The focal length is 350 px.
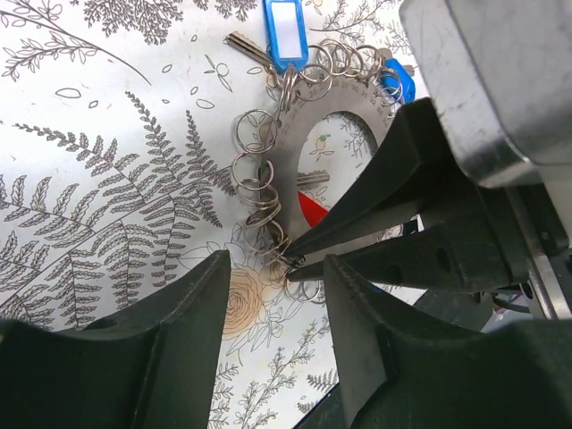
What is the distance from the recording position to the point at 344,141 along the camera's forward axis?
0.797 feet

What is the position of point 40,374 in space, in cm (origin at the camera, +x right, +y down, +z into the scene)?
(-2.6, 1.7, 3.7)

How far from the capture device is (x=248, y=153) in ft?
0.637

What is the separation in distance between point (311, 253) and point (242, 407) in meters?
0.104

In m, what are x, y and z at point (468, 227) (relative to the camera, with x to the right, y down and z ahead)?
(0.055, 0.003, 0.101)

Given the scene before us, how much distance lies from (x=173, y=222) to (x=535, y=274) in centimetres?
14.5

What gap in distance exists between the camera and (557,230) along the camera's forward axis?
0.094m

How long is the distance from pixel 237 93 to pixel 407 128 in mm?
107

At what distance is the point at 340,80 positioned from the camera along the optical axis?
0.760 feet

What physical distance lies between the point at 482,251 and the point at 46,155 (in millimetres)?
157

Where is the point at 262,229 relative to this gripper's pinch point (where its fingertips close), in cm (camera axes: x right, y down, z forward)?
(-0.8, -1.1, 5.7)

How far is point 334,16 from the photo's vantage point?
224mm

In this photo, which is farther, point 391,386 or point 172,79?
point 172,79

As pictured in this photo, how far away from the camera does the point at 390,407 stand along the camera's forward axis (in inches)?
2.58

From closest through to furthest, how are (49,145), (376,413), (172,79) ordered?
1. (376,413)
2. (49,145)
3. (172,79)

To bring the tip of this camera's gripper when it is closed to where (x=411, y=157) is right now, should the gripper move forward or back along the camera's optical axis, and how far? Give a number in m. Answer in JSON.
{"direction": "back", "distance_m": 0.040}

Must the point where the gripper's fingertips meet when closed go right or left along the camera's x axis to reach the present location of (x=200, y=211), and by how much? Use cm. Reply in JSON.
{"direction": "left", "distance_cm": 3.9}

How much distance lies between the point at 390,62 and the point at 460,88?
0.228 metres

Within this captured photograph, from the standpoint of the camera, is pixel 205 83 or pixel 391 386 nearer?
pixel 391 386

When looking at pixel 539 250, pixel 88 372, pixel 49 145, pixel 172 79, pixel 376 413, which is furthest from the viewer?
pixel 172 79

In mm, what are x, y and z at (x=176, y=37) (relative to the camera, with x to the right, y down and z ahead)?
(-48, -84, 162)

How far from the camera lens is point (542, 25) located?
48 mm

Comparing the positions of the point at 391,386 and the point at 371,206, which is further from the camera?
the point at 371,206

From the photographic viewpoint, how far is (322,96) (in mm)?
222

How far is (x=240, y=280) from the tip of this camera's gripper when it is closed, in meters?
0.058

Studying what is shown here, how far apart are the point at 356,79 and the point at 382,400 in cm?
22.2

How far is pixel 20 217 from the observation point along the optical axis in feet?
0.433
